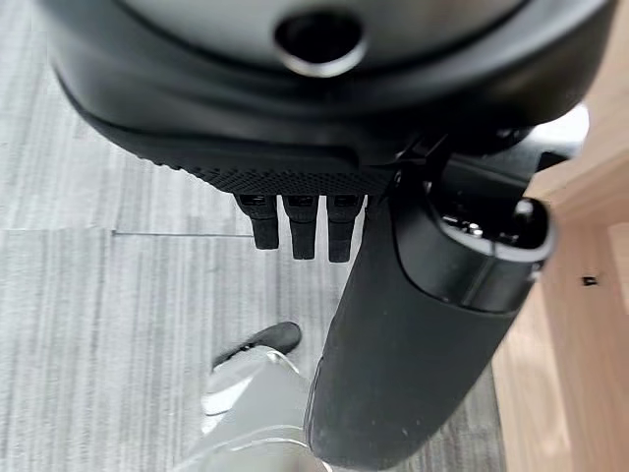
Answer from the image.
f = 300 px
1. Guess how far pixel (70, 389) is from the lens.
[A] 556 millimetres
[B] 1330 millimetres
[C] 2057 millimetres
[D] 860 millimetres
[A] 556 millimetres
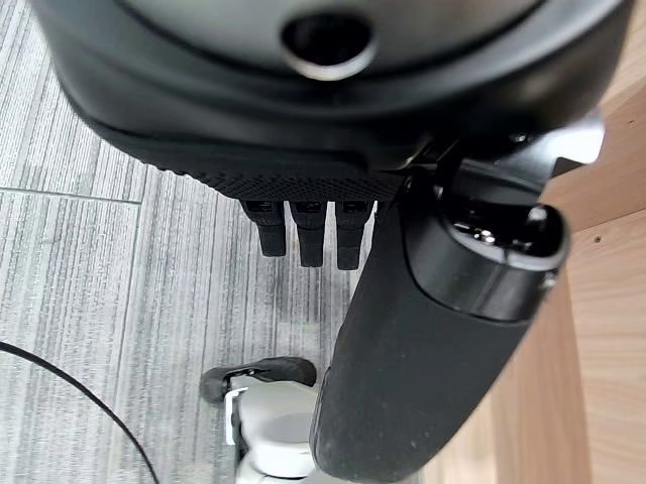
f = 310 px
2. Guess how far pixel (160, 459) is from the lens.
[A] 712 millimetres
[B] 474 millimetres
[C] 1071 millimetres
[B] 474 millimetres
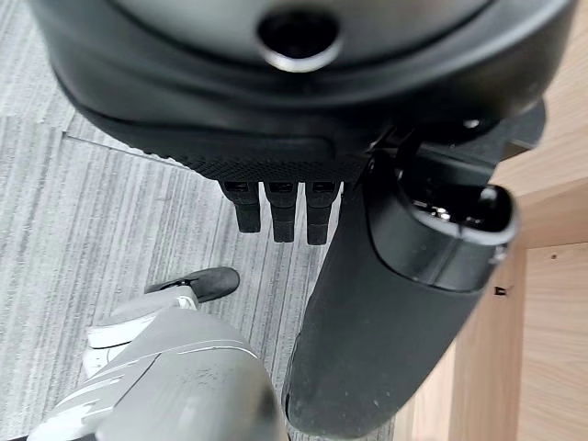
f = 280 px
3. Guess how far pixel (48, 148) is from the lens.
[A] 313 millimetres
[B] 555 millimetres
[B] 555 millimetres
